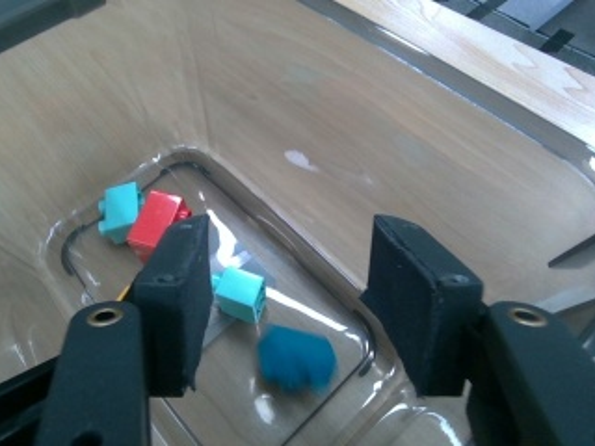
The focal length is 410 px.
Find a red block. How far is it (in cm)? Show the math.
Position in the image: (155, 222)
Endpoints: (130, 244), (176, 196)
Span in pixels = sqrt((176 - 130)^2 + (244 - 196)^2) = 66 px
True span ≈ 3.4 cm
Distance = focal length * true span / span in pixels = 410 * 3.4 / 66 = 21.1 cm
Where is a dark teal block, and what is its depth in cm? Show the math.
Position in the image: (296, 357)
Endpoints: (257, 352), (335, 371)
Span in pixels = sqrt((335 - 257)^2 + (371 - 352)^2) = 80 px
True span ≈ 3.9 cm
Distance = focal length * true span / span in pixels = 410 * 3.9 / 80 = 20.0 cm
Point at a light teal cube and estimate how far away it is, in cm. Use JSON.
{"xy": [240, 296], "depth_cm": 18.2}
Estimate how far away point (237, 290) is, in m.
0.18
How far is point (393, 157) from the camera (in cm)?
26.5
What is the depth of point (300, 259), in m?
0.23
